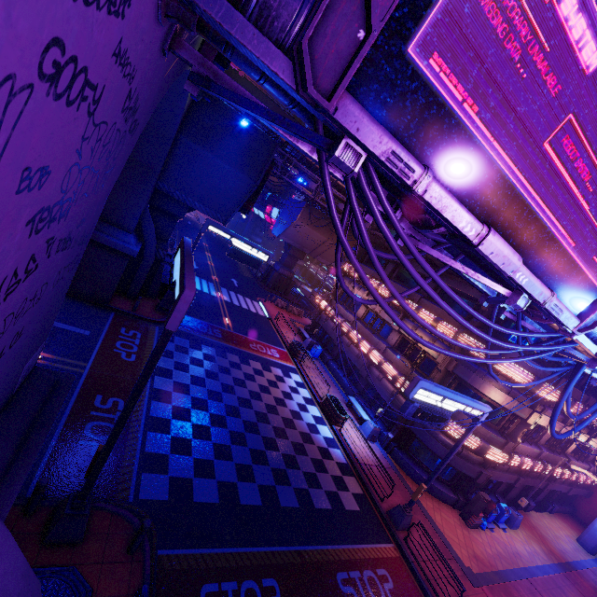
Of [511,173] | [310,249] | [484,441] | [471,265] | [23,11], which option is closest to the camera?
[23,11]

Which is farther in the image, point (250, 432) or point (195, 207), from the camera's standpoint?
point (195, 207)

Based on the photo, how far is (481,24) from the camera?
2.84 m

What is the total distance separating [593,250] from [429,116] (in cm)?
407

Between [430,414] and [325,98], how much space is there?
460 inches

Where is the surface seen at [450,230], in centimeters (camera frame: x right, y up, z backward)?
(250, 111, -492)

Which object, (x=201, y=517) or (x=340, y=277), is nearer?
(x=340, y=277)

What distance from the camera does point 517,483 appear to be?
67.8ft

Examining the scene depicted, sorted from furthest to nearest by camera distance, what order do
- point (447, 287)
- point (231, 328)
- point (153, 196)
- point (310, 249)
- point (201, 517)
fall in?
1. point (310, 249)
2. point (231, 328)
3. point (153, 196)
4. point (201, 517)
5. point (447, 287)

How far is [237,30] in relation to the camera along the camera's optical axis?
9.54 ft

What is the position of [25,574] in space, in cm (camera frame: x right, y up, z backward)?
(-315, -319, -345)

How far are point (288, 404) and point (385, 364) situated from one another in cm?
785

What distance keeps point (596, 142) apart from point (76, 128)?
5906 millimetres

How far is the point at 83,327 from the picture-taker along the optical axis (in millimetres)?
15266

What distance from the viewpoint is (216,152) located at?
55.6 feet

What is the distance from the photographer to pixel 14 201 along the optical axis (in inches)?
82.1

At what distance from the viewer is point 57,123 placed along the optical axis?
2.18m

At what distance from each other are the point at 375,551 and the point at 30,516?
12.3 metres

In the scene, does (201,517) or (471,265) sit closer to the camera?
(471,265)

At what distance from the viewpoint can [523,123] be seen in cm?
347

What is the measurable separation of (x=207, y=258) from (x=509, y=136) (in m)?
42.2

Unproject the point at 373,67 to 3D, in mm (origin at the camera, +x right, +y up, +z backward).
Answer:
(708, 2177, -2814)

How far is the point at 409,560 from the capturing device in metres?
12.9
